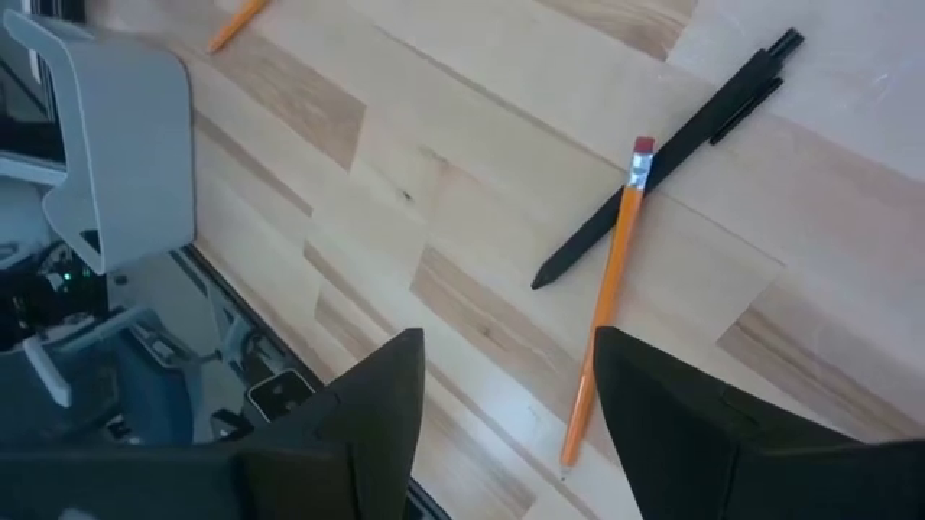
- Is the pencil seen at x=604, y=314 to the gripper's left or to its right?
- Right.
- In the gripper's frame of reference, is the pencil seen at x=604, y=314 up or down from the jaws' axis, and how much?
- 4.2 cm down.
